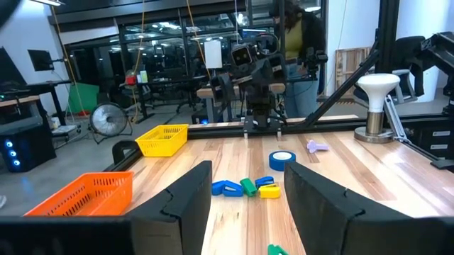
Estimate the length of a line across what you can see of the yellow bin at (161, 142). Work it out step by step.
Real span ≈ 15.6 cm
Edges: (136, 141), (186, 140)
Span in pixels = √((186 - 136)² + (141 - 140)²) = 50 px
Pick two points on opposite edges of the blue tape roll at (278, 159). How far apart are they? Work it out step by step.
Real span ≈ 6.1 cm
Edges: (269, 161), (295, 161)
Span in pixels = 295 - 269 = 26 px
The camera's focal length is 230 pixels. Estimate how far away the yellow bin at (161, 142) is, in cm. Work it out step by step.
Depth = focal length · real span / span in pixels = 230 · 15.6 / 50 = 71.8 cm
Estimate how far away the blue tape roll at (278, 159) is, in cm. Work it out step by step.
Depth = focal length · real span / span in pixels = 230 · 6.1 / 26 = 54.0 cm
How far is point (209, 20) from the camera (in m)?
4.52
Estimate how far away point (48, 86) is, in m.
3.51
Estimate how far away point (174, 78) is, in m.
4.06
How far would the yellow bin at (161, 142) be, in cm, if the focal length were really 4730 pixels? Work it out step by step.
Depth = focal length · real span / span in pixels = 4730 · 15.6 / 50 = 1475.8 cm
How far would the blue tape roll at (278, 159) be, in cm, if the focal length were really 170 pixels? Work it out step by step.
Depth = focal length · real span / span in pixels = 170 · 6.1 / 26 = 39.9 cm
